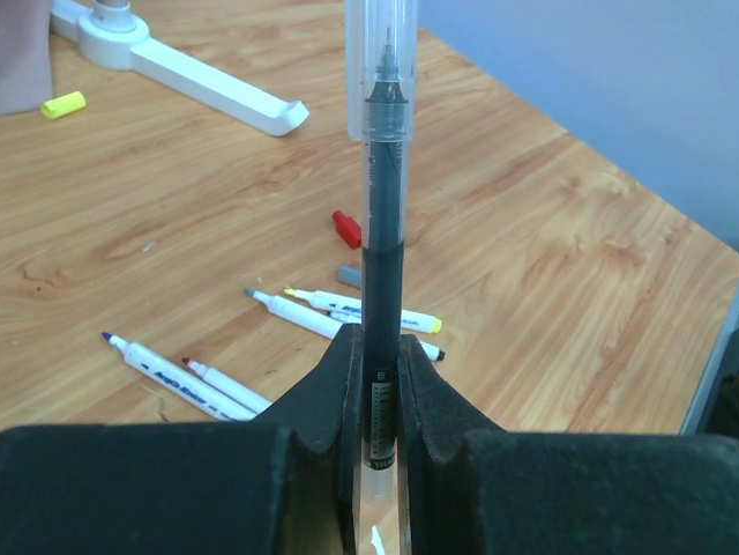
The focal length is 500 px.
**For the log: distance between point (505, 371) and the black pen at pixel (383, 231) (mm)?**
~276mm

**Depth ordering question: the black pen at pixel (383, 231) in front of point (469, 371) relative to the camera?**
yes

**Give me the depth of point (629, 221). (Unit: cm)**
Close to 53.9cm.

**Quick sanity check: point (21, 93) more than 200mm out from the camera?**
yes

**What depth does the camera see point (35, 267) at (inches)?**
It's 12.0in away.

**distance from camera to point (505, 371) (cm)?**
35.7cm.

